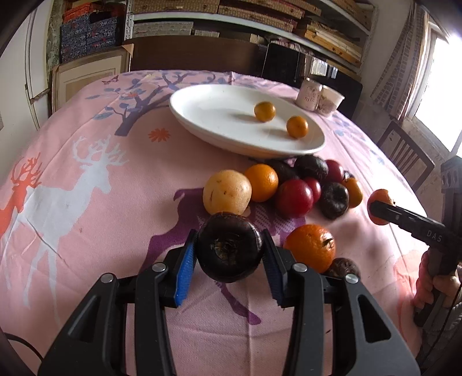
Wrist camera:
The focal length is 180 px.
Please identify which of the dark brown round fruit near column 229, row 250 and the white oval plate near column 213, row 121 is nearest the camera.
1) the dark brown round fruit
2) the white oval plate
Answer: 1) the dark brown round fruit
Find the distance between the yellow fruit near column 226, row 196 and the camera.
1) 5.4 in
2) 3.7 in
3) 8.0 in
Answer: 1) 5.4 in
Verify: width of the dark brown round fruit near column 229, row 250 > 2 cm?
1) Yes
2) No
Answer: 1) Yes
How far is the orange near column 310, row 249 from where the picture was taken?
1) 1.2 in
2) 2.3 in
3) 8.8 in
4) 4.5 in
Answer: 4) 4.5 in
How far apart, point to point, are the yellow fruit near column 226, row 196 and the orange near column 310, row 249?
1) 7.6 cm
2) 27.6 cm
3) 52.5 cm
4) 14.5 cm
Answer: 1) 7.6 cm
